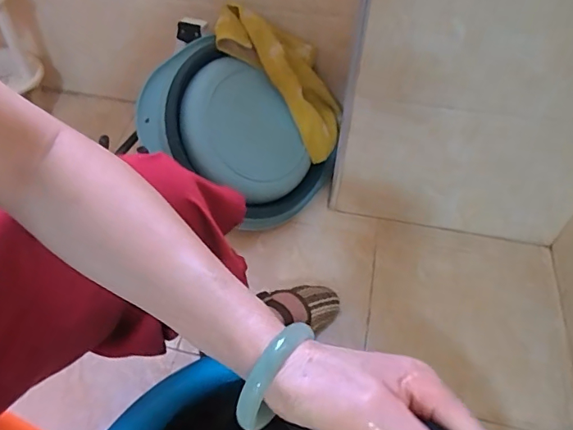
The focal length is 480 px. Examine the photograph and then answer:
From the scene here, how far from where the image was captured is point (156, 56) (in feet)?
3.387

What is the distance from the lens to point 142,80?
3.517 feet

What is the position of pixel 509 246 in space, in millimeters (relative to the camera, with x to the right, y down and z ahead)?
(419, 58, 940)

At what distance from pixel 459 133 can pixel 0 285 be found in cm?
68.7

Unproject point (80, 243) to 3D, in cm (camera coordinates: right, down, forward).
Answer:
(-13.1, 1.8, 29.9)

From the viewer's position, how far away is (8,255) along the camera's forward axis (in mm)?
352

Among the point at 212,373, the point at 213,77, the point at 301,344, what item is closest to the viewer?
the point at 301,344

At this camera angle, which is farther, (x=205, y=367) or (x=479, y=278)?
(x=479, y=278)

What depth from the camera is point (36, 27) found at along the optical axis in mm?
998

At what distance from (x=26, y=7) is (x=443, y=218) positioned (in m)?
0.968

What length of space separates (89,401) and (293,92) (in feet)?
2.071

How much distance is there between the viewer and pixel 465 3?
2.165ft

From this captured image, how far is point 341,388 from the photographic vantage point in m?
0.244

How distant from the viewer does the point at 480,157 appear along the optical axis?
830 mm

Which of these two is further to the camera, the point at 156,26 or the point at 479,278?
the point at 156,26

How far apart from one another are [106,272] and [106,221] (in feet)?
0.124

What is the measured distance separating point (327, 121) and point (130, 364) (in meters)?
0.570

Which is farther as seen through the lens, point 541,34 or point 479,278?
point 479,278

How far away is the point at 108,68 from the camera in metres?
1.055

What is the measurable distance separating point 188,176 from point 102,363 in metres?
0.494

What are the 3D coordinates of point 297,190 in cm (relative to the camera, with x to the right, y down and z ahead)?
(1.9, -4.8, 92.8)

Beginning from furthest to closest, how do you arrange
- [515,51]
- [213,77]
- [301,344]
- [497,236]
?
[497,236] → [213,77] → [515,51] → [301,344]

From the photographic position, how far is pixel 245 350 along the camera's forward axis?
0.274 meters
